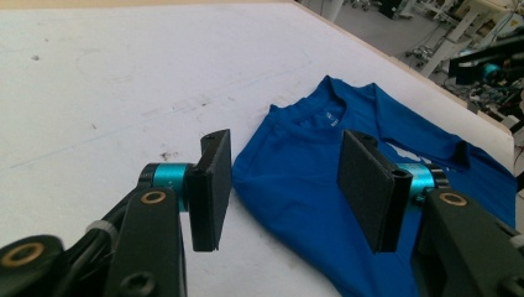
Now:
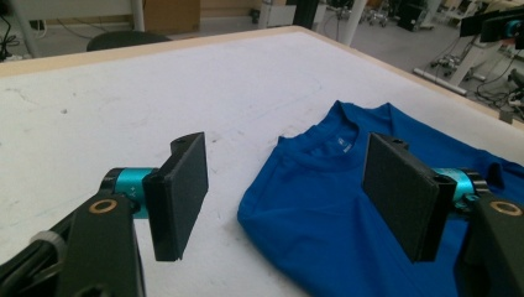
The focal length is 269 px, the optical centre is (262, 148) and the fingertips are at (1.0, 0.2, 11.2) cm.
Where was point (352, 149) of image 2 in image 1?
[339, 124]
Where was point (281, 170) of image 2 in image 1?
[272, 138]
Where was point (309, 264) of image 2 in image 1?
[299, 227]
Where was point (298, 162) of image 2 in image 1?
[289, 132]
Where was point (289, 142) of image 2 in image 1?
[280, 112]
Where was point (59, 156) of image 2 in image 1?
[34, 106]
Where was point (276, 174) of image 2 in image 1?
[267, 141]
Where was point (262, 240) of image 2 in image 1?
[255, 203]
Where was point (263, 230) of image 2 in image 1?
[255, 194]
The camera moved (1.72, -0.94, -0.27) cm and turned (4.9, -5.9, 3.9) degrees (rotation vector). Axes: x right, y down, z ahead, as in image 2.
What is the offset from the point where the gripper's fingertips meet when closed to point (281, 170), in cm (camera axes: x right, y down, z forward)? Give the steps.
In image 1: (272, 138)
Lens distortion: small
Corrected for the turn = (272, 138) rotated by (-4.9, 5.9, -3.9) degrees = (300, 159)
Parallax in x = 300 - 281 = 19 px
Pixels from centre = 300 - 262 = 38 px
Depth = (focal length * move right - pixels from centre * move ahead) / parallax = (269 * 1.72 - 38 * (-0.27)) / 19 = (462.68 - (-10.26)) / 19 = 472.94 / 19 = 24.9 cm
Right of the camera = (x - centre x) * depth / focal length = (281 - 262) * 24.9 / 269 = 1.8 cm
Down from the camera = (y - centre y) * depth / focal length = (170 - 148) * 24.9 / 269 = 2.0 cm
From the fingertips = (right, down, depth) - fingertips = (1.8, 2.0, 24.9) - (1.0, 0.2, 11.2) = (0.8, 1.8, 13.7) cm
Between the fingers? no
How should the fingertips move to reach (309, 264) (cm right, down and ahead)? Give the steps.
In image 1: (299, 227)
Lens distortion: small
Corrected for the turn = (299, 227) rotated by (-4.9, 5.9, -3.9) degrees = (336, 251)
Parallax in x = 336 - 309 = 27 px
Pixels from centre = 336 - 262 = 74 px
Depth = (focal length * move right - pixels from centre * move ahead) / parallax = (269 * 1.72 - 74 * (-0.27)) / 27 = (462.68 - (-19.98)) / 27 = 482.66 / 27 = 17.9 cm
Right of the camera = (x - centre x) * depth / focal length = (309 - 262) * 17.9 / 269 = 3.1 cm
Down from the camera = (y - centre y) * depth / focal length = (264 - 148) * 17.9 / 269 = 7.7 cm
From the fingertips = (right, down, depth) - fingertips = (3.1, 7.7, 17.9) - (1.0, 0.2, 11.2) = (2.1, 7.5, 6.7) cm
Between the fingers? no
